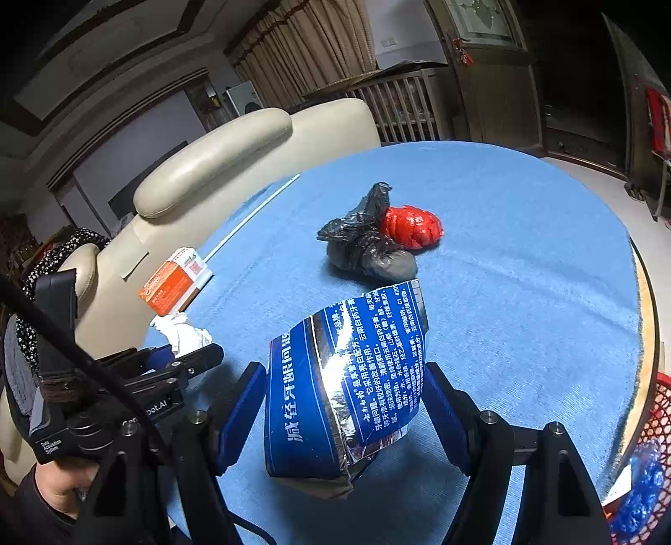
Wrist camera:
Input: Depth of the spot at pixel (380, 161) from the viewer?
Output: 54.0 cm
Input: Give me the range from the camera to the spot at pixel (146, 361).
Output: 16.6 cm
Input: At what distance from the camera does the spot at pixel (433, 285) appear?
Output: 23.9 cm
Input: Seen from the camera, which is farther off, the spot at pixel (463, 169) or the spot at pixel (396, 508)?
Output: the spot at pixel (463, 169)
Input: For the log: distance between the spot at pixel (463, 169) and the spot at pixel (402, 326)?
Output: 42.1 cm
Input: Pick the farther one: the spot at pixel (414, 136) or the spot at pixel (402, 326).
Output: the spot at pixel (414, 136)
